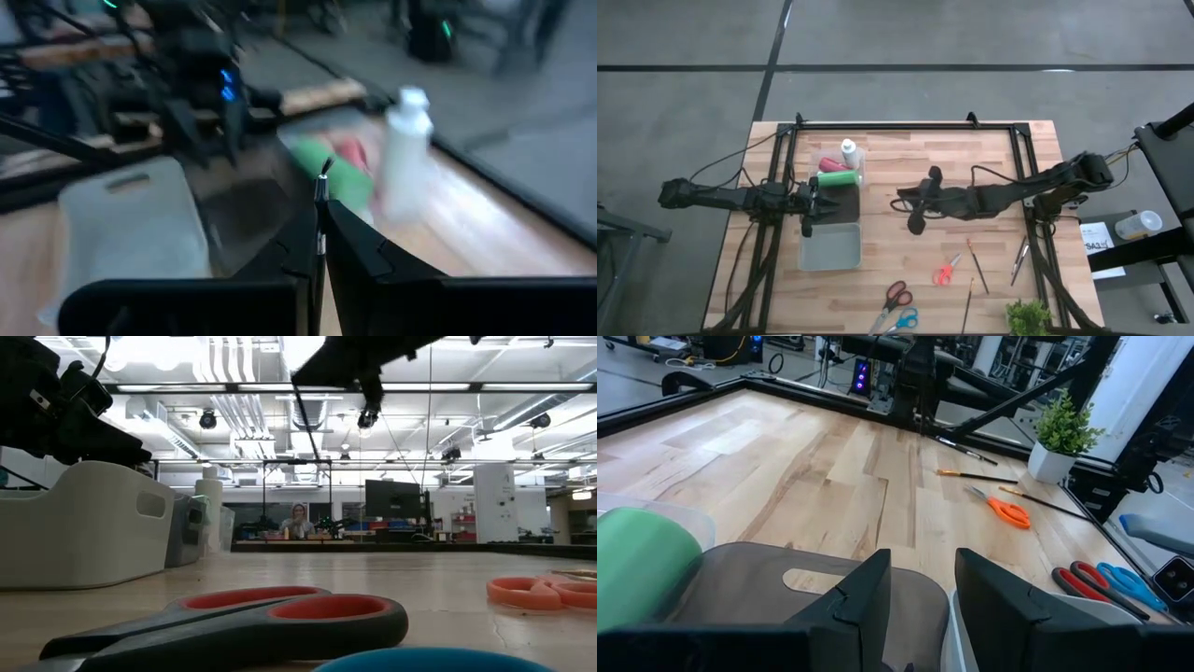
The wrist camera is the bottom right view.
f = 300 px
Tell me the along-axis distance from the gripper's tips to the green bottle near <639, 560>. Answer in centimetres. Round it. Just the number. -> 6
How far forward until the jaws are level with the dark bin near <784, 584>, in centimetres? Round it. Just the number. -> 12
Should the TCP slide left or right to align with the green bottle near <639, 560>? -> left
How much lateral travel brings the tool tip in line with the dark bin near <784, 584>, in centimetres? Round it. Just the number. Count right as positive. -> -11
